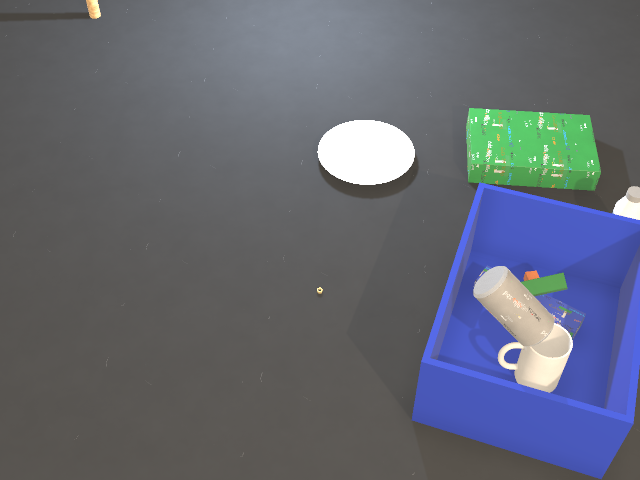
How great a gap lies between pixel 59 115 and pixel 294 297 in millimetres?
757

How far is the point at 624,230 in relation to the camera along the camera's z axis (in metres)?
1.361

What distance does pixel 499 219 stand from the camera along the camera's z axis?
1443mm

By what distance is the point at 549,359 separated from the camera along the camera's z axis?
1.236 m

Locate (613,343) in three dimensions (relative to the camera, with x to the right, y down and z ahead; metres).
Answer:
(0.507, 0.179, 1.372)

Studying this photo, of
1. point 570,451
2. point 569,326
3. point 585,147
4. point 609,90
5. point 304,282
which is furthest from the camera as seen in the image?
point 609,90

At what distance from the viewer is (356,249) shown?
1.532 meters

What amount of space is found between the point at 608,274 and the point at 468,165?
0.379m

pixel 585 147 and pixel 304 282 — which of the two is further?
pixel 585 147

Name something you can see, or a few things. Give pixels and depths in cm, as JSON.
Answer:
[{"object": "can", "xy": [513, 306], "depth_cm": 119.4}, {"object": "box", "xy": [531, 149], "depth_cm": 164.3}]

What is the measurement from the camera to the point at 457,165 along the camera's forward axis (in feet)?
5.545

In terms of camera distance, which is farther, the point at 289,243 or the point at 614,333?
the point at 289,243

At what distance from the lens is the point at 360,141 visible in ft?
5.698

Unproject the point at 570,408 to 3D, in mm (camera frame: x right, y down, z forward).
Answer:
(351, 236, 1114)

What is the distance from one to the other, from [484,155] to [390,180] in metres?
0.199

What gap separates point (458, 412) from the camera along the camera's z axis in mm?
1221

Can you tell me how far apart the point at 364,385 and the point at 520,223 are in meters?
0.409

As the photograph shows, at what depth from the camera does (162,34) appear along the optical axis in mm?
2022
